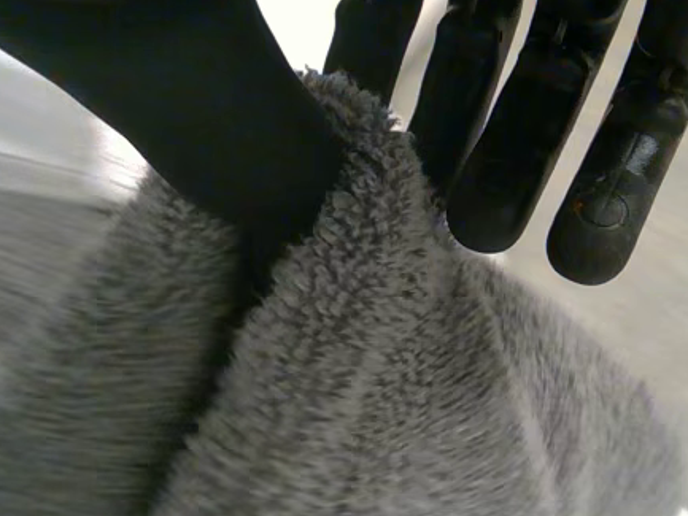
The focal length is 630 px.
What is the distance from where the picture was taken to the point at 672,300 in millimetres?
582

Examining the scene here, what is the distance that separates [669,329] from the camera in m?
0.579

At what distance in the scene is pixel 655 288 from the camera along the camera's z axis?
1.951 feet

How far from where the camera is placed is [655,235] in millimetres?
603

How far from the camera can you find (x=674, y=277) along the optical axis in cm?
58.5
